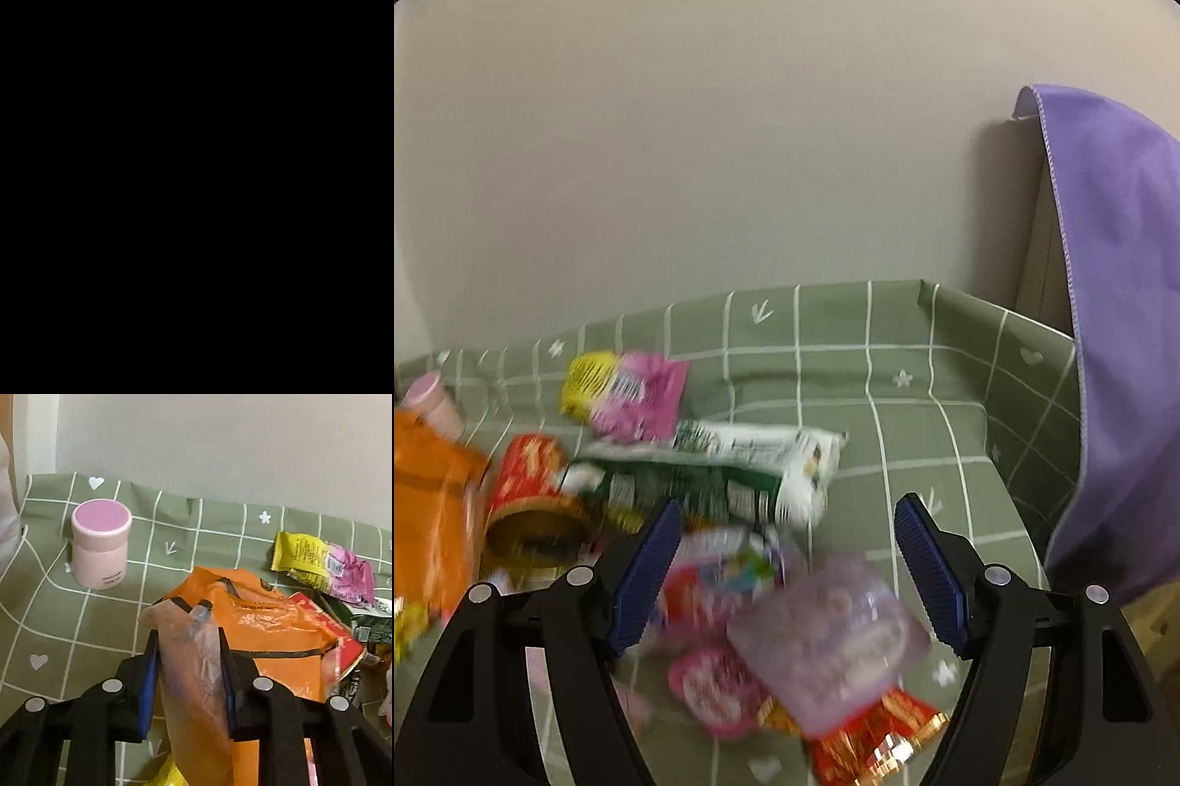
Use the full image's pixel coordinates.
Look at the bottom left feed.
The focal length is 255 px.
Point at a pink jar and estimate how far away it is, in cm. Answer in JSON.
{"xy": [100, 543], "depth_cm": 18.5}
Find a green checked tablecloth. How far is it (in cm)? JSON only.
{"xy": [55, 627], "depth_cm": 18.3}
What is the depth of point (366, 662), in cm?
21.5
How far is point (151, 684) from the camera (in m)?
0.083
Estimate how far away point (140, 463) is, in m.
0.235
